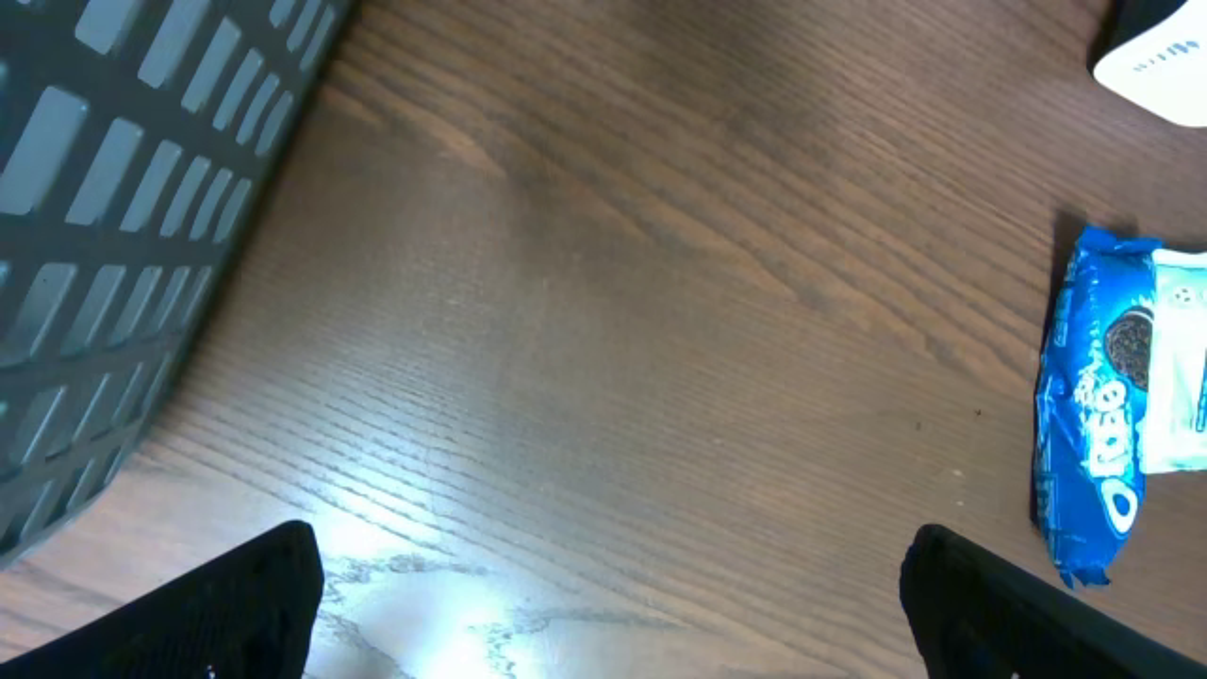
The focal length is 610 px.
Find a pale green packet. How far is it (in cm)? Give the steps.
Pixel: (1175, 427)
Edge pixels: (1173, 251), (1173, 470)
Size in the image = 470 - 251 = 219 px
True size: about 12.5 cm
Depth = focal length * true size / size in the image = 610 * 12.5 / 219 = 34.8 cm
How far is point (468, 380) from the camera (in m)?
0.29
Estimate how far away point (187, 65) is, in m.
0.17
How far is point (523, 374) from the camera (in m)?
0.30
